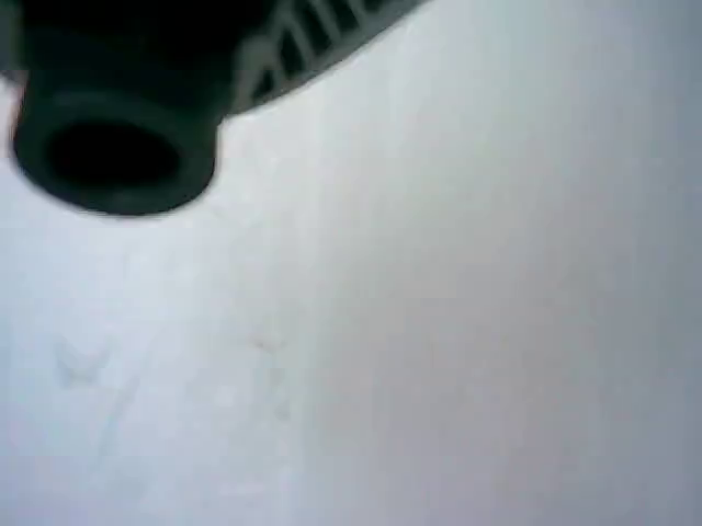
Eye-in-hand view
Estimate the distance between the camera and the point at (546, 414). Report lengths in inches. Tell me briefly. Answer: It's about 9.6 inches away.
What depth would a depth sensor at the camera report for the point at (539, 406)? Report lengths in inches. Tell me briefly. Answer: I'd estimate 9.6 inches.
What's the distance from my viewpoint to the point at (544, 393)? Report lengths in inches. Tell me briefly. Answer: Roughly 9.7 inches.
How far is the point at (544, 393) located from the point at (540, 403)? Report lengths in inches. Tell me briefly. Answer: Around 0.2 inches, point to point.
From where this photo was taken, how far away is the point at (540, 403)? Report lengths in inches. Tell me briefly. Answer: Maybe 9.6 inches.
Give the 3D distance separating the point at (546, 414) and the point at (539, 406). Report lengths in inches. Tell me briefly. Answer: They're about 0.2 inches apart.
